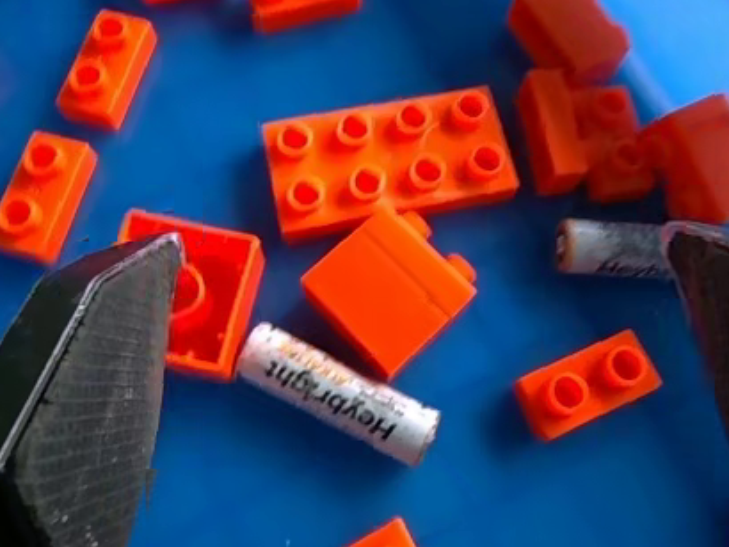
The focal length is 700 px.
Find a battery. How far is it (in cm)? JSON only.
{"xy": [280, 363], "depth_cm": 15.1}
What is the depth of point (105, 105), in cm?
17.9
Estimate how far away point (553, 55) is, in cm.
18.5
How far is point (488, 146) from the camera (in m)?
0.173
